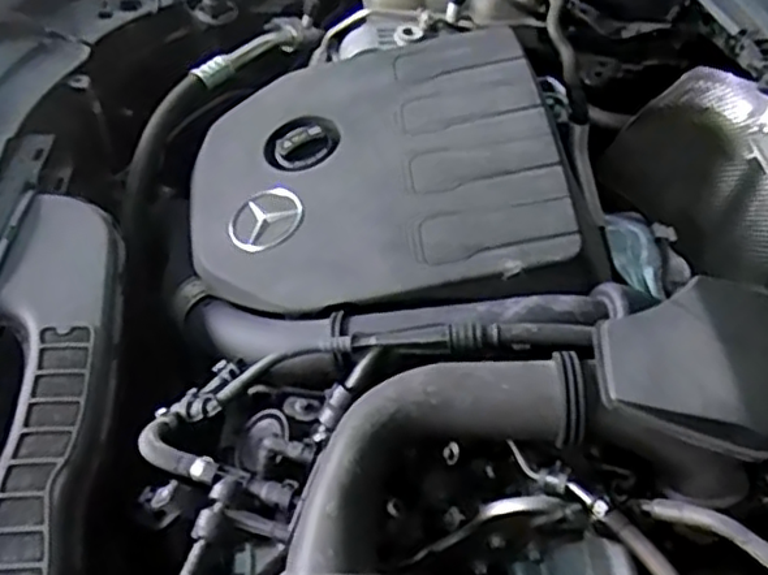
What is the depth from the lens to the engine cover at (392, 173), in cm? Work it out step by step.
Opposite edges: (190, 178), (569, 178)
True size across the view ≈ 34.0 cm
Apparent size = 569 - 190 = 379 px
Focal length ≈ 780 px
Depth = focal length · true size / apparent size = 780 · 34.0 / 379 = 70.0 cm
